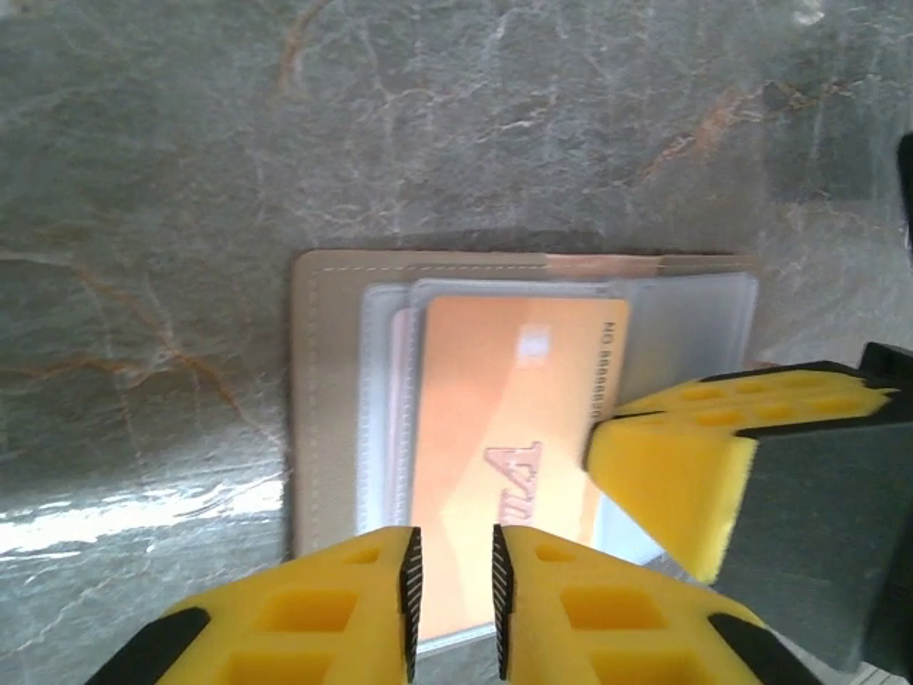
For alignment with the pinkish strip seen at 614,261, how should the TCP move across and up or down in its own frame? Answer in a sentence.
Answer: The sideways and vertical offset from the gripper's axis to the pinkish strip seen at 614,261 is 4.2 cm to the right and 2.6 cm up.
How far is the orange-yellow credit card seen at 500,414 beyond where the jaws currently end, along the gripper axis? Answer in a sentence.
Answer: The gripper's remaining advance to be level with the orange-yellow credit card seen at 500,414 is 4.4 cm.
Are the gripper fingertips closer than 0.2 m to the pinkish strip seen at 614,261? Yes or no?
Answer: yes
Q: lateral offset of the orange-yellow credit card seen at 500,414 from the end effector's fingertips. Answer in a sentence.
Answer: For the fingers to line up with the orange-yellow credit card seen at 500,414, the hand should shift 1.0 cm to the right.
